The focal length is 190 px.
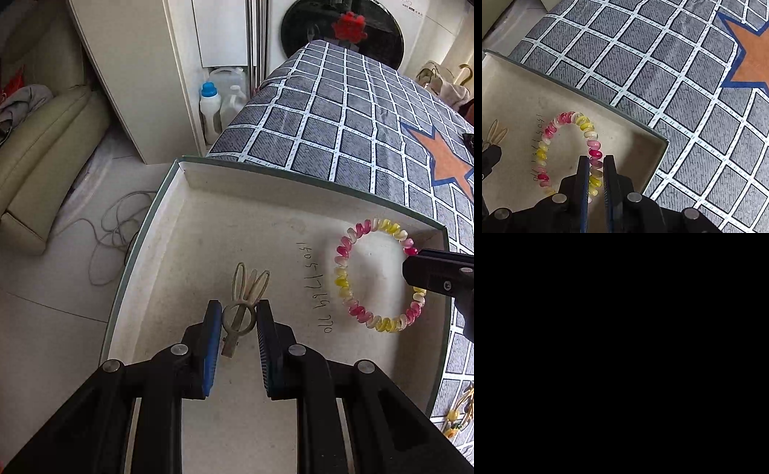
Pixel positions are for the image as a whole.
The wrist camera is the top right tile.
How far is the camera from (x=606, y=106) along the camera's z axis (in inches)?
5.50

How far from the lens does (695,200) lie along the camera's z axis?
5.98 inches

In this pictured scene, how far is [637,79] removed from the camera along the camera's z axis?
0.591ft

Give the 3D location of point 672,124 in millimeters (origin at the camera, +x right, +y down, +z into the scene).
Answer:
(43, 7, 168)

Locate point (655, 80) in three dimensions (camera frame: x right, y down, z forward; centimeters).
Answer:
(2.9, -3.5, 17.8)

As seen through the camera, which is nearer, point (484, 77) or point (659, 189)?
point (659, 189)

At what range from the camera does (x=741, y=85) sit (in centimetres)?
17.4

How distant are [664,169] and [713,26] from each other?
0.570 ft

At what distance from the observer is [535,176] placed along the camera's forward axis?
0.153m

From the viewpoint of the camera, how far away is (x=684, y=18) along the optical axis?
0.196m

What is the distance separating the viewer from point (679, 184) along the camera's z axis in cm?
15.5

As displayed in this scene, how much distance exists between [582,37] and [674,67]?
10.6 cm

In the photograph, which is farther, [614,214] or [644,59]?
[644,59]

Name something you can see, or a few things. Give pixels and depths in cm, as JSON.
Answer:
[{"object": "grey tablecloth", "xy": [660, 44], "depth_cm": 18.9}]

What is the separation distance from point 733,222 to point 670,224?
136 mm

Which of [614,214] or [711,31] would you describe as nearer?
[614,214]

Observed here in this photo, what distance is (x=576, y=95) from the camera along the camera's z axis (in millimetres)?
149

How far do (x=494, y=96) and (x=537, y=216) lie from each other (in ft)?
0.598
